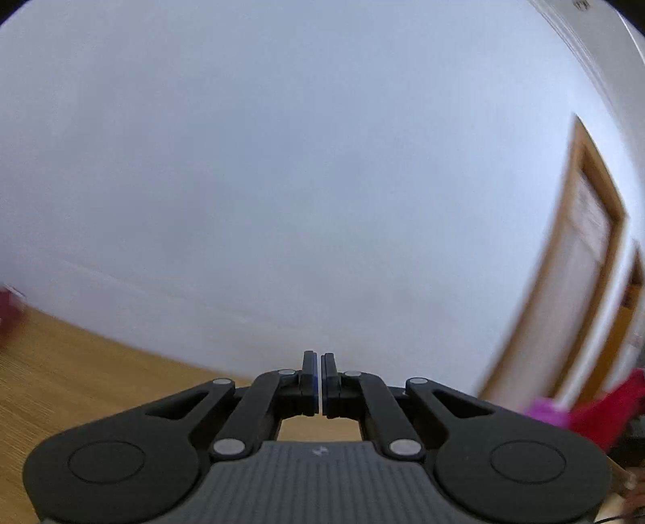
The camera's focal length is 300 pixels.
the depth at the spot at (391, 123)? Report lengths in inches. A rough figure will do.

24 inches

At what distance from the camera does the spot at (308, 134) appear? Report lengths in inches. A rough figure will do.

23 inches

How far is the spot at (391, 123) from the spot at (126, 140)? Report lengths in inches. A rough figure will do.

23 inches

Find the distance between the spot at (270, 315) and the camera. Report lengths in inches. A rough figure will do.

28 inches

